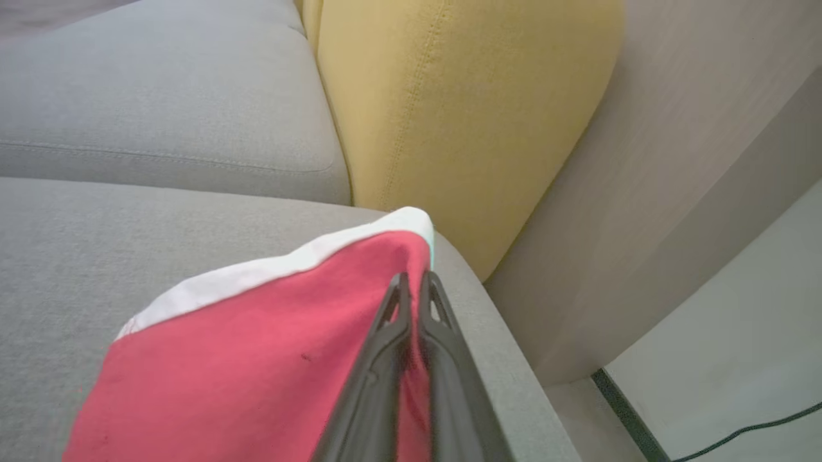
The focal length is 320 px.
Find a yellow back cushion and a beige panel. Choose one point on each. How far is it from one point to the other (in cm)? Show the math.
Yellow back cushion: at (463, 109), depth ≈ 39.6 cm
Beige panel: at (675, 160), depth ≈ 39.6 cm
Gap across the image ≈ 28.0 cm
Depth gap = 39.6 - 39.6 = 0.0 cm
Straight-line distance = √(gap across the image² + depth gap²) = √(28.0² + 0.0²) = 28.0 cm
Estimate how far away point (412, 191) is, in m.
0.460
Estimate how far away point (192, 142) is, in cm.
41.4
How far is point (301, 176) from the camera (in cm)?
47.2
